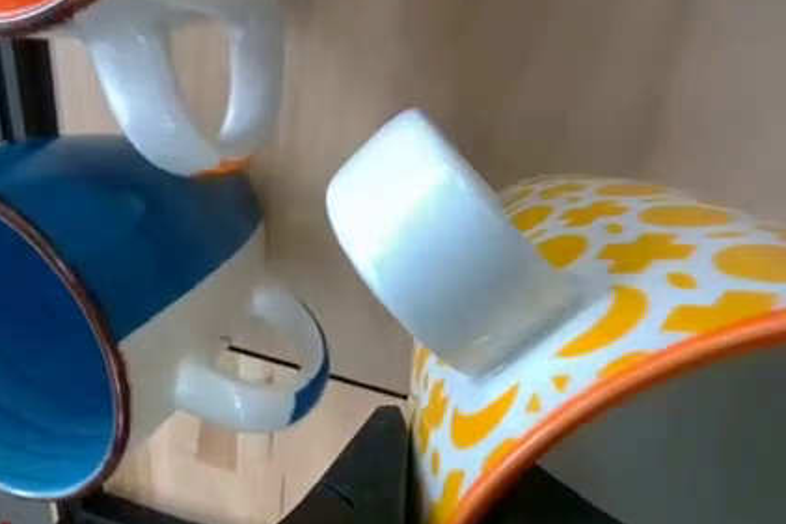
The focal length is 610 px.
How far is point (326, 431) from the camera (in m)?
0.31
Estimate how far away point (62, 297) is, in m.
0.19
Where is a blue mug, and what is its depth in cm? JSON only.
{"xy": [2, 289], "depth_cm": 18.2}
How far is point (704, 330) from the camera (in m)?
0.06
